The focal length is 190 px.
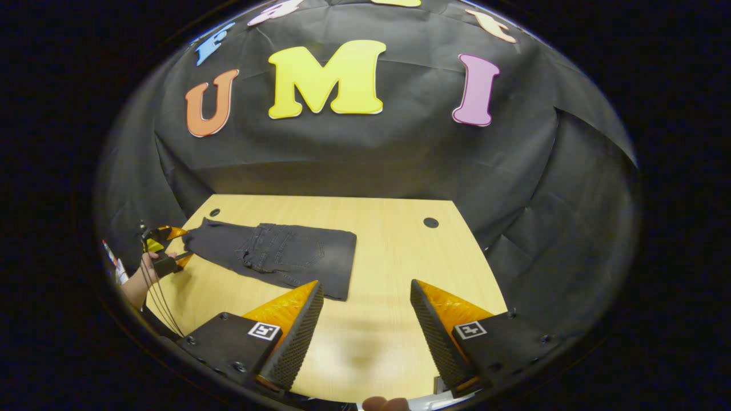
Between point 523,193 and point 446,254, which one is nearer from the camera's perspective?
point 446,254

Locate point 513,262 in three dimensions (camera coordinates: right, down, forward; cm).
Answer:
(78.5, 32.2, 72.3)

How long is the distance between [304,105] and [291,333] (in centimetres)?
56.9

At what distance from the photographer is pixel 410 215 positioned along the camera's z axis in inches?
24.84

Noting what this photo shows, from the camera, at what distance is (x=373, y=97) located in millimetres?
417

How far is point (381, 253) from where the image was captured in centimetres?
48.5

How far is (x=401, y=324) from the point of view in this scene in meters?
0.31

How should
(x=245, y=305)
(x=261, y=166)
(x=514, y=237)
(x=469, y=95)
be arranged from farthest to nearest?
(x=514, y=237) → (x=261, y=166) → (x=469, y=95) → (x=245, y=305)

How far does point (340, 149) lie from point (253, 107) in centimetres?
35.6

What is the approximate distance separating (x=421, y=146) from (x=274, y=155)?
0.49m

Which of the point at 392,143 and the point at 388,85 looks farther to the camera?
the point at 392,143

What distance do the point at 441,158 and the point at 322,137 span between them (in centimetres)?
39.0

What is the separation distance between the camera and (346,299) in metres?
0.36

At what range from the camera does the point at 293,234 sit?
501 mm

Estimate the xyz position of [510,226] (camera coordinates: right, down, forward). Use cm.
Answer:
(74.2, 9.5, 73.9)

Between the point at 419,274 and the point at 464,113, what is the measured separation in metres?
0.55

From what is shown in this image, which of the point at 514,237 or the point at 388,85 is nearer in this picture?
the point at 388,85

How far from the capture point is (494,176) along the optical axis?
597mm

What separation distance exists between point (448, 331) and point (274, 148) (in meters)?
0.65

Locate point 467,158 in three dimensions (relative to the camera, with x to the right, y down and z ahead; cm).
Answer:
(35.4, -20.5, 56.1)

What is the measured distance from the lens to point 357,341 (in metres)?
0.28

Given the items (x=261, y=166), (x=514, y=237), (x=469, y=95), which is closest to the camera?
(x=469, y=95)

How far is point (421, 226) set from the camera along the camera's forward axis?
58.0 cm
